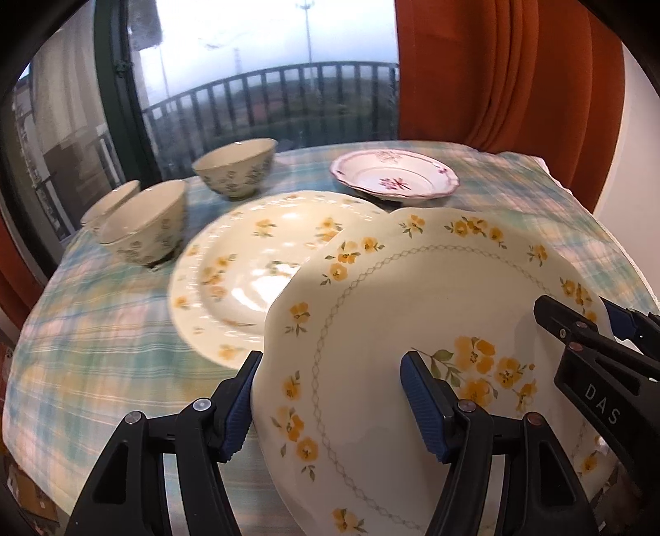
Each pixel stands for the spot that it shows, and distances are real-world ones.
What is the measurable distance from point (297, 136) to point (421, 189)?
1.432 feet

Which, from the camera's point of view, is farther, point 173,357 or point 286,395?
point 173,357

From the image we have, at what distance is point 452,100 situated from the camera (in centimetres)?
37.9

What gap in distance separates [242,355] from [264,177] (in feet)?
0.89

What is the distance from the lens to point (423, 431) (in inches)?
3.09

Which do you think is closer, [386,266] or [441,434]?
[441,434]

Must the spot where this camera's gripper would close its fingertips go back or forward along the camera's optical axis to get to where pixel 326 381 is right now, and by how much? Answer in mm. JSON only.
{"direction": "back", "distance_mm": 19}

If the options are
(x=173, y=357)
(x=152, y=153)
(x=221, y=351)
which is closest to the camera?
(x=221, y=351)

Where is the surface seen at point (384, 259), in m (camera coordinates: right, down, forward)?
(0.030, -0.017, 0.147)

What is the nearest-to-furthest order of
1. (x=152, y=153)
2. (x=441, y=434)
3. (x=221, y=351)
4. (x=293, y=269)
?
(x=441, y=434) → (x=221, y=351) → (x=293, y=269) → (x=152, y=153)

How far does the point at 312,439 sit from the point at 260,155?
30.9 cm

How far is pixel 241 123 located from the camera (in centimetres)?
52.8

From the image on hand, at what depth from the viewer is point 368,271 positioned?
0.14m

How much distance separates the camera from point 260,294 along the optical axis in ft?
0.67

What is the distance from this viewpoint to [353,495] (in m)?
0.08

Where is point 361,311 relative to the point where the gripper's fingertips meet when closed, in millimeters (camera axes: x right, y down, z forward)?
(16, -22, 4)

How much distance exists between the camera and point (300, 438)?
8.9 centimetres

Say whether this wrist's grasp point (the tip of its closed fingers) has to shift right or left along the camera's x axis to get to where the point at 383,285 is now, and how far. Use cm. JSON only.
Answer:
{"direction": "right", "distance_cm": 2.9}

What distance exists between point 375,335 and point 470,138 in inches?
21.34

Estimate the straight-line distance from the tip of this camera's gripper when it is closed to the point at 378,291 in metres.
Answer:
0.04

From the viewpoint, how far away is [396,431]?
10.1cm

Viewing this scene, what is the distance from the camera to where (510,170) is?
0.41 meters

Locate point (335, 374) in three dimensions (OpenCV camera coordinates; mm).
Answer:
(1, 41, 115)

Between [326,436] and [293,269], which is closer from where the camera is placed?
[326,436]

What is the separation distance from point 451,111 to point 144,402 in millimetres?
669

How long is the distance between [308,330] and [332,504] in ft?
0.26

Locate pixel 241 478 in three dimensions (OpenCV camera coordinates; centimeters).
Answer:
(-5.6, 11.6, 11.5)
